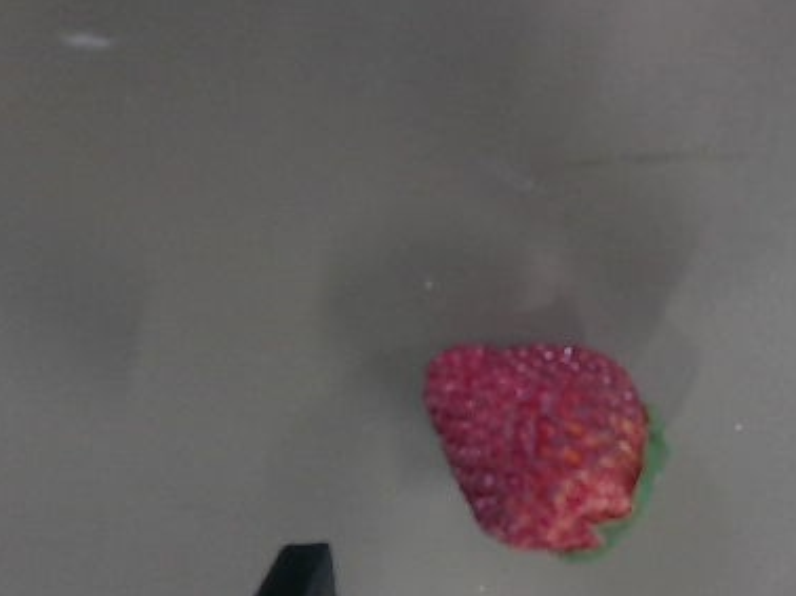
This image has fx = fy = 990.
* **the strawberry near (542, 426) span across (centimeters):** 3
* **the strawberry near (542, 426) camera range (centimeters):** 15
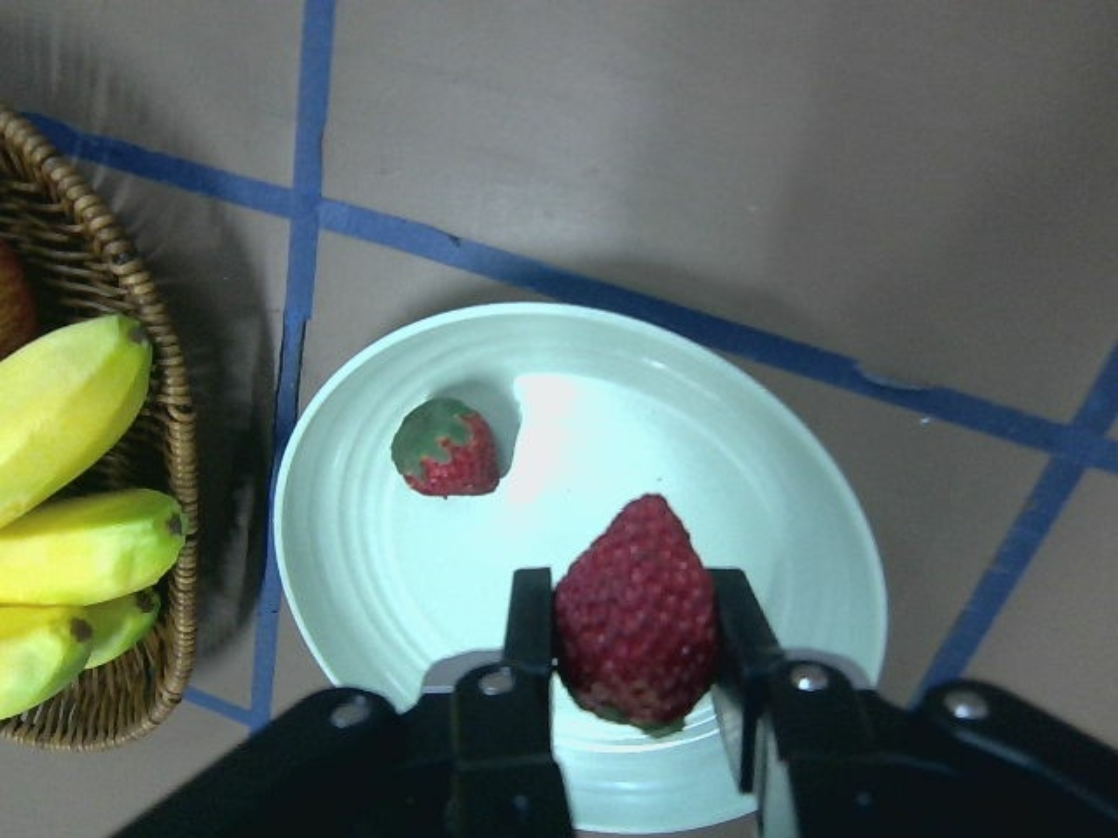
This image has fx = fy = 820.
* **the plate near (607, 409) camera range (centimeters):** 25
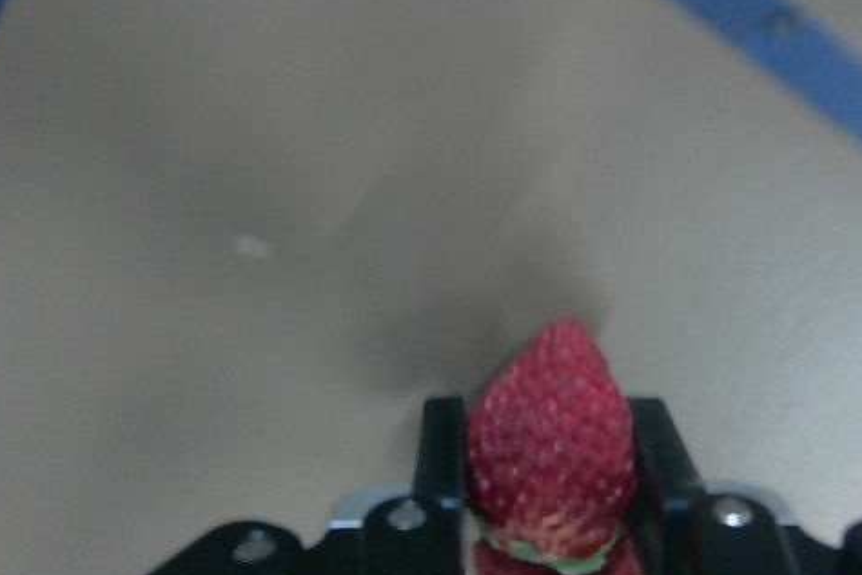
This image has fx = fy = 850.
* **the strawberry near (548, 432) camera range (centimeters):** 13
